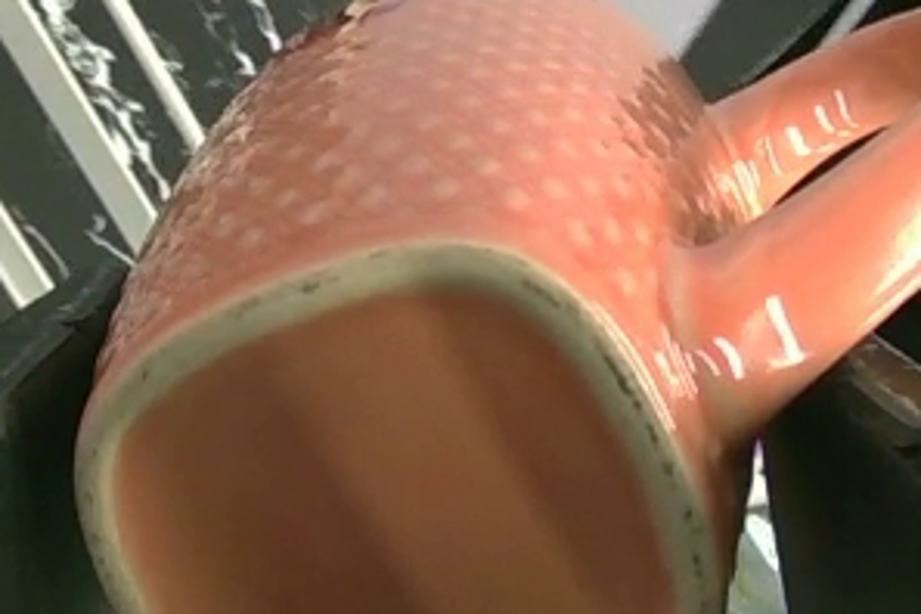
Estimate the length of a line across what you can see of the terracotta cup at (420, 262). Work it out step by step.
Real size: about 6.2 cm
Endpoints: (218, 128), (743, 475)
Size in the image = sqrt((743 - 218)^2 + (475 - 128)^2) = 629 px
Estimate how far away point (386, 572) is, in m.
0.100
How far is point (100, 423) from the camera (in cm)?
9.8
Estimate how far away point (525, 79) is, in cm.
12.4
